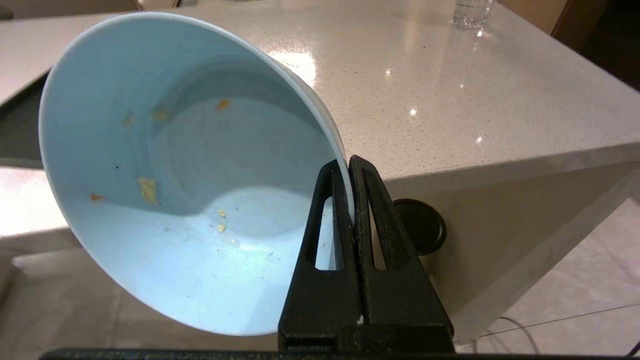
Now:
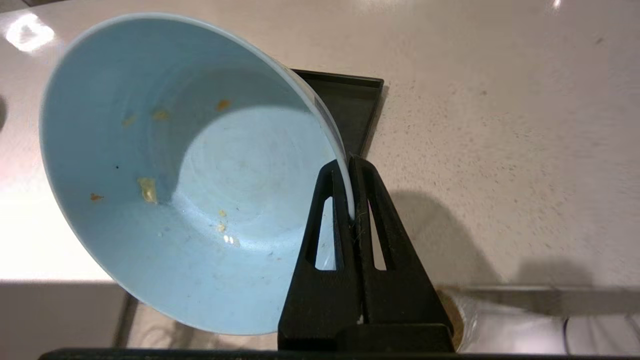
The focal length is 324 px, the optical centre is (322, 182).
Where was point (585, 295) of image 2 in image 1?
[448, 175]
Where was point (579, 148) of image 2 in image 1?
[426, 96]
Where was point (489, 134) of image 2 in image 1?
[362, 92]
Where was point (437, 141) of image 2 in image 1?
[323, 98]
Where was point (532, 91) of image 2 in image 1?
[389, 69]
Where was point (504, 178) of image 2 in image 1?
[377, 115]
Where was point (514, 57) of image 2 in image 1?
[373, 53]
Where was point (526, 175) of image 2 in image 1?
[393, 112]
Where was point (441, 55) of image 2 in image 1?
[320, 53]
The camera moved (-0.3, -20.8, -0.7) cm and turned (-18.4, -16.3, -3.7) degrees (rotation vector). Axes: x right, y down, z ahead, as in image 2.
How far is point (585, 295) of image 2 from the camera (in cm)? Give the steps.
In image 1: (448, 175)
Lens distortion: small
Without the rotation = (448, 175) rotated by (18.4, 16.3, 3.7) degrees = (589, 68)
Disparity in y = 68 - 295 = -227 px
Pixels from centre = 68 - 182 = -114 px
Depth = (focal length · move down - pixels from centre · move ahead) / disparity = (324 · (-20.8) - (-114) · (-0.7)) / (-227) = (-6739.2 - 79.8) / (-227) = -6819 / (-227) = 30.0 cm
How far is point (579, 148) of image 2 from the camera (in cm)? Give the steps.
In image 1: (426, 96)
Lens distortion: small
Without the rotation = (426, 96) rotated by (18.4, 16.3, 3.7) degrees = (584, -45)
Disparity in y = -45 - 148 = -193 px
Pixels from centre = -45 - 182 = -227 px
Depth = (focal length · move down - pixels from centre · move ahead) / disparity = (324 · (-20.8) - (-227) · (-0.7)) / (-193) = (-6739.2 - 158.9) / (-193) = -6898.1 / (-193) = 35.7 cm
